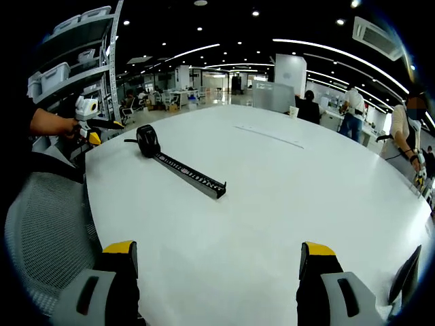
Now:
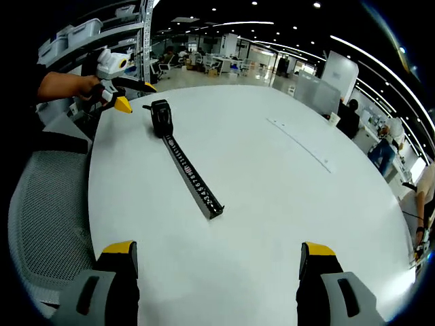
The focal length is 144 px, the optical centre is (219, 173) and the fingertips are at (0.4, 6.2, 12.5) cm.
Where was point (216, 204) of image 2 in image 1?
[218, 184]
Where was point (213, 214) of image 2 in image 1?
[219, 193]
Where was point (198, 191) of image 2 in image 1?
[199, 181]
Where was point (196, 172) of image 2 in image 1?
[193, 170]
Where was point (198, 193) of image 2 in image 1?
[200, 183]
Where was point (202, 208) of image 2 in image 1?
[207, 193]
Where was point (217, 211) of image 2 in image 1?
[222, 189]
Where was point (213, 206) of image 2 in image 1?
[216, 187]
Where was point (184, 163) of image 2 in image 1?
[179, 167]
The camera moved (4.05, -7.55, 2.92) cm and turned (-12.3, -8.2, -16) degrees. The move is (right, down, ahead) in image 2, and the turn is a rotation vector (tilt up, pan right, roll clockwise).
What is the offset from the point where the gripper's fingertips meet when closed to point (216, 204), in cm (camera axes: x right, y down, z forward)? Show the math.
Same point in image 1: (218, 184)
Lens distortion: small
Corrected for the turn = (218, 184) rotated by (12.3, 8.2, 16) degrees = (240, 155)
Disparity in y = 155 - 204 = -49 px
Pixels from centre = 155 - 173 = -18 px
Depth = (focal length · move down - pixels from centre · move ahead) / disparity = (144 · (-7.55) - (-18) · 2.92) / (-49) = (-1087.2 - (-52.56)) / (-49) = -1034.64 / (-49) = 21.1 cm
Right of the camera = (x - centre x) · depth / focal length = (216 - 219) · 21.1 / 144 = -0.4 cm
Down from the camera = (y - centre y) · depth / focal length = (204 - 173) · 21.1 / 144 = 4.5 cm
From the fingertips = (right, down, depth) - fingertips = (-0.4, 4.5, 21.1) - (0.4, 6.2, 12.5) = (-0.8, -1.7, 8.6) cm
Between the fingers? no
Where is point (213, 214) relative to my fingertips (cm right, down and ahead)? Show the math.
Same point in image 1: (219, 193)
Lens distortion: small
Corrected for the turn = (219, 193) rotated by (12.3, 8.2, 16) degrees = (238, 164)
Disparity in y = 164 - 214 = -50 px
Pixels from centre = 164 - 173 = -9 px
Depth = (focal length · move down - pixels from centre · move ahead) / disparity = (144 · (-7.55) - (-9) · 2.92) / (-50) = (-1087.2 - (-26.28)) / (-50) = -1060.92 / (-50) = 21.2 cm
Right of the camera ≈ -1.0 cm
Down from the camera ≈ 6.3 cm
From the fingertips = (right, down, depth) - fingertips = (-1.0, 6.3, 21.2) - (0.4, 6.2, 12.5) = (-1.4, 0.1, 8.7) cm
Between the fingers? no
